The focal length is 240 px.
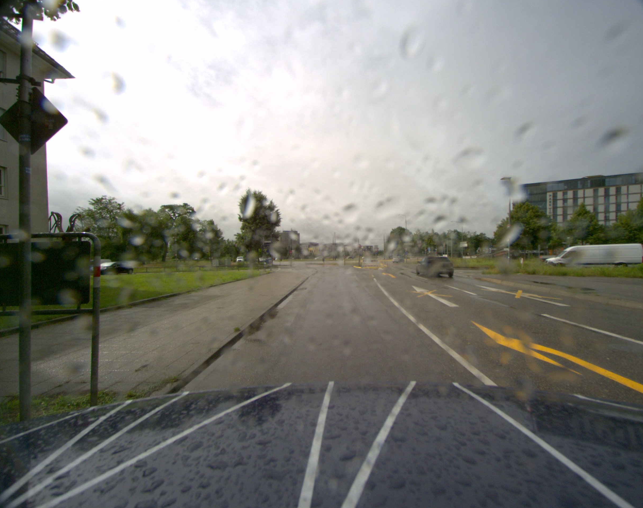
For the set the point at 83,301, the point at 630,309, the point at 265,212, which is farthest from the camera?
the point at 265,212

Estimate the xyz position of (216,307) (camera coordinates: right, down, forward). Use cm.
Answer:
(-348, 178, 815)

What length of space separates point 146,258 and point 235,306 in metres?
47.5

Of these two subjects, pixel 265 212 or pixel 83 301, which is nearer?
pixel 83 301

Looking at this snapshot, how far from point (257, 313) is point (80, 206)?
58.1m

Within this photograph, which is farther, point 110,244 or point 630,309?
point 110,244

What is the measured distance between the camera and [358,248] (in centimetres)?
3557

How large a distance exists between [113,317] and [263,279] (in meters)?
11.6

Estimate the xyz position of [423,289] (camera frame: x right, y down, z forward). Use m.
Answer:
(4.84, 1.70, 11.18)

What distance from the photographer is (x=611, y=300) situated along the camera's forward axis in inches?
280

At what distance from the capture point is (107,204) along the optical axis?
48.6 meters

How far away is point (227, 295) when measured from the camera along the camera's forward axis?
10.6 meters

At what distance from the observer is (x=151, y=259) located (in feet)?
149

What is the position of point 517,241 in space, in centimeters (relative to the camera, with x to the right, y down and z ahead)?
(4262, -272, 5084)

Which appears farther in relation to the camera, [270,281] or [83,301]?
[270,281]

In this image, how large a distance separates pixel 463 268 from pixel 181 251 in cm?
4670

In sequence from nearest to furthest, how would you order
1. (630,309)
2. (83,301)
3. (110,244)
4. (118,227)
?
(83,301) < (630,309) < (110,244) < (118,227)

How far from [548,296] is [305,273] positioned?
60.3 feet

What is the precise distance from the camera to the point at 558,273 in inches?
594

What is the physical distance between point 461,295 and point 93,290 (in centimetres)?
1072

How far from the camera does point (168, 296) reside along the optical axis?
9743 millimetres

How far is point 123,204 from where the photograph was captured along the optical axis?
4922 cm

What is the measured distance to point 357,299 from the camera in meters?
9.44
